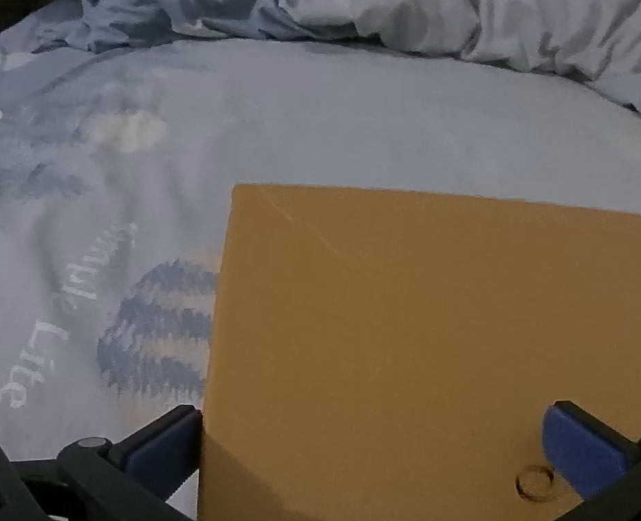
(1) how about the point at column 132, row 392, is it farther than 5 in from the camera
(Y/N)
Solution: Y
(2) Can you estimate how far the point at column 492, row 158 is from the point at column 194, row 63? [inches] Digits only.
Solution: 15.2
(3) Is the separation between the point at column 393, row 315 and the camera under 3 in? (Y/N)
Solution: N
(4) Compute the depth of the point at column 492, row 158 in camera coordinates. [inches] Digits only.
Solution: 18.8
